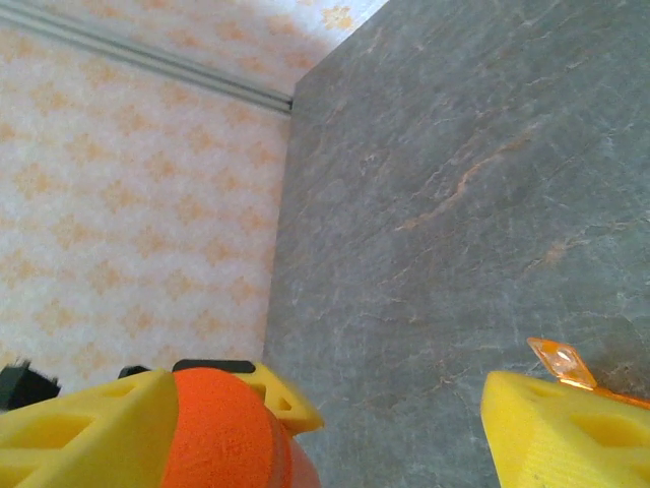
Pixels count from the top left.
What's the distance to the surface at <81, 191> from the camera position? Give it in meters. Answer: Approximately 0.675 m.
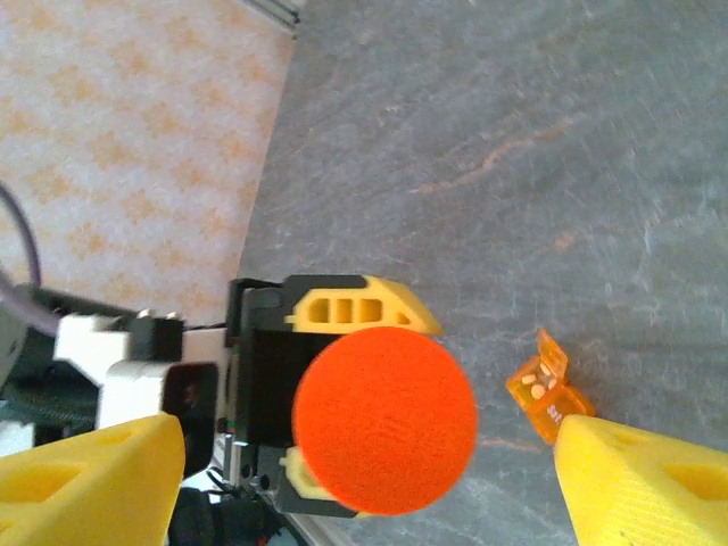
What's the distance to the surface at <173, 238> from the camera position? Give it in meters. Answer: Approximately 0.765 m.
